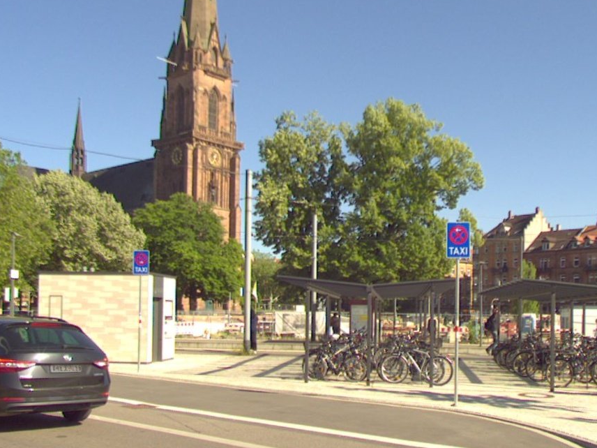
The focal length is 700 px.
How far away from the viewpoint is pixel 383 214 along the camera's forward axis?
6192 cm

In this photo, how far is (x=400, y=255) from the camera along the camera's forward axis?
59450mm

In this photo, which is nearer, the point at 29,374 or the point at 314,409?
the point at 29,374

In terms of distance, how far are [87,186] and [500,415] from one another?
7025 cm

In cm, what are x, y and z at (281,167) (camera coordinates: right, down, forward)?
(-151, -497, 6451)

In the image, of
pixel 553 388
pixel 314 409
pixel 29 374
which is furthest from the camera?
pixel 553 388

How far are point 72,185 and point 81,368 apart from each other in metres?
69.9

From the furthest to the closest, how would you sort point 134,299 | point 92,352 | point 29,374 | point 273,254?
point 273,254 → point 134,299 → point 92,352 → point 29,374

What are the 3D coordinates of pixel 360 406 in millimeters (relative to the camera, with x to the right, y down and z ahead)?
(1115, 3129, 12052)

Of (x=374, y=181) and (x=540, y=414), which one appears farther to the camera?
(x=374, y=181)

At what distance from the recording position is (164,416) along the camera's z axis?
11.1 m

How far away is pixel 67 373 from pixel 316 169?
61.6 meters

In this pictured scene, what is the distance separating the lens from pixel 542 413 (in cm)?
1166

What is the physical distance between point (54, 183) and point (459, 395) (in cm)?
6668

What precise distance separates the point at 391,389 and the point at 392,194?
1937 inches

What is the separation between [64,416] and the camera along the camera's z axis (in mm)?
10069

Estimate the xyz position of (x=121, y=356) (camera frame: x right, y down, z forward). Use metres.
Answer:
(-5.60, 4.10, 21.98)

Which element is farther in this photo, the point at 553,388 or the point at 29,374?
the point at 553,388

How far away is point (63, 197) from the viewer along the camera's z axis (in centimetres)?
7381

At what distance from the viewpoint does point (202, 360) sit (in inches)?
988

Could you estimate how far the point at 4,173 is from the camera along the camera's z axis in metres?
64.3

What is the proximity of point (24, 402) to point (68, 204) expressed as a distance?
69.2 meters

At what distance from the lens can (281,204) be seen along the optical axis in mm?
60286
